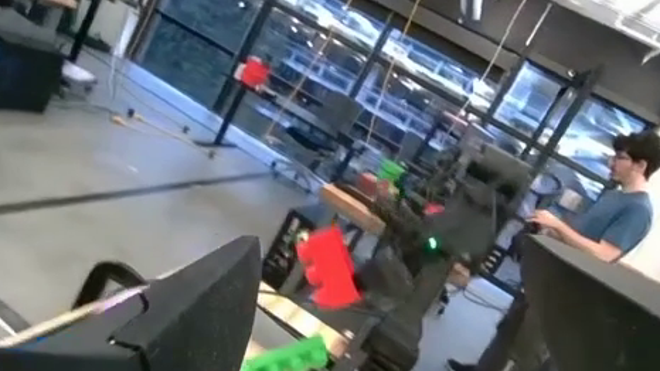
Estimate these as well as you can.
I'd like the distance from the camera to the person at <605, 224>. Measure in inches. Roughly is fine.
about 79 in
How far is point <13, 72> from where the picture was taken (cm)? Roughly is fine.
about 304 cm
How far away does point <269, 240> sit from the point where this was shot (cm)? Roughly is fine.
about 336 cm
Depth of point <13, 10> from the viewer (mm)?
about 3459 mm
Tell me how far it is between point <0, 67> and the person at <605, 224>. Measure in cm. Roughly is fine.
about 356 cm
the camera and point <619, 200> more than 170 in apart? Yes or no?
no
